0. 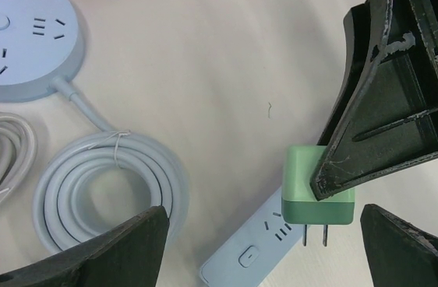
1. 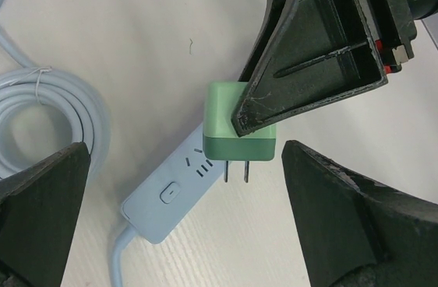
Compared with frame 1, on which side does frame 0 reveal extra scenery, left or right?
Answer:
left
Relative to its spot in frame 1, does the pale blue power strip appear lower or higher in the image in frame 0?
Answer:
lower
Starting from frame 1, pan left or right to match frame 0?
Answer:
left
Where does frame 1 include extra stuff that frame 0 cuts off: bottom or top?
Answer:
bottom
